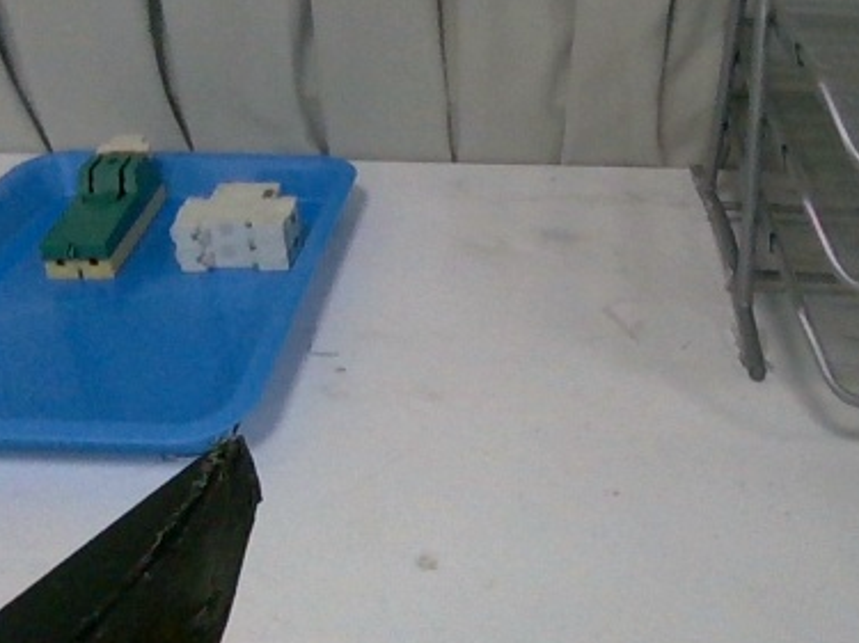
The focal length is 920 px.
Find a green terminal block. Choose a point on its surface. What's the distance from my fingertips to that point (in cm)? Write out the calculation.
Where the fingertips would meet: at (608, 453), depth: about 10.2 cm
Green terminal block: at (113, 207), depth: about 62.2 cm
Forward = object depth - fingertip depth = 62.2 - 10.2 = 52.0 cm
Right of the fingertips: about -29.2 cm
Down from the fingertips: about -5.8 cm
Straight-line distance = sqrt(forward^2 + right^2 + down^2) = sqrt(52.0^2 + (-29.2)^2 + (-5.8)^2) = 59.9 cm
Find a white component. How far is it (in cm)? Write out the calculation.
Pixel: (241, 225)
Edge pixels: (172, 228), (298, 225)
Span in the image = sqrt((298 - 172)^2 + (228 - 225)^2) = 126 px
Real span: about 8.1 cm
Distance = focal length * real span / span in the image = 920 * 8.1 / 126 = 59.1 cm
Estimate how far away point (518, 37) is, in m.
0.690
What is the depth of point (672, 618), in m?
0.388
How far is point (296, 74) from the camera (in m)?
0.706
